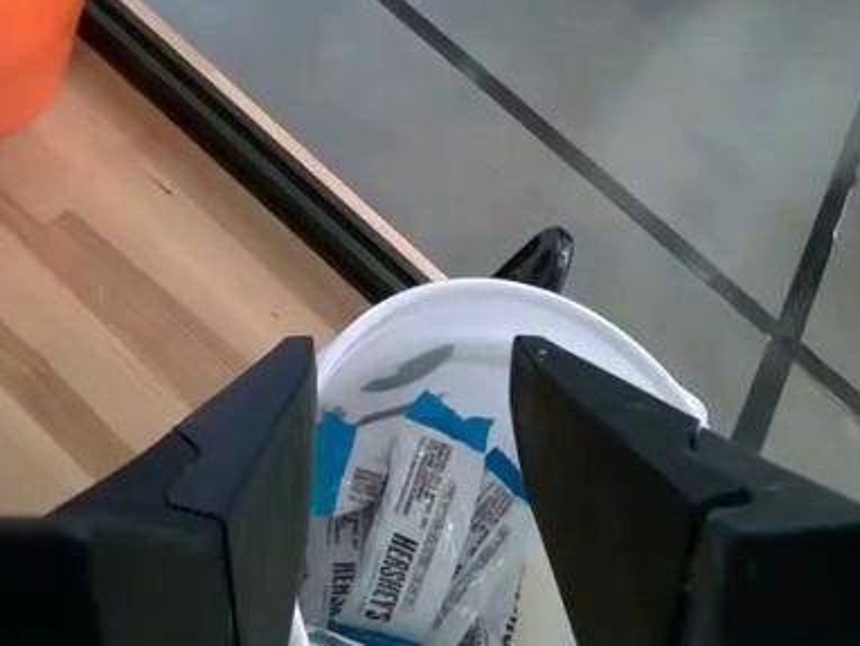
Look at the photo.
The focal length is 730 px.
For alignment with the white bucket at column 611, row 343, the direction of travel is right.
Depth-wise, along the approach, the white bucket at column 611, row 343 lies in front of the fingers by 115 millimetres.
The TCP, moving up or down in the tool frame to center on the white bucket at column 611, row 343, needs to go 59 millimetres down.
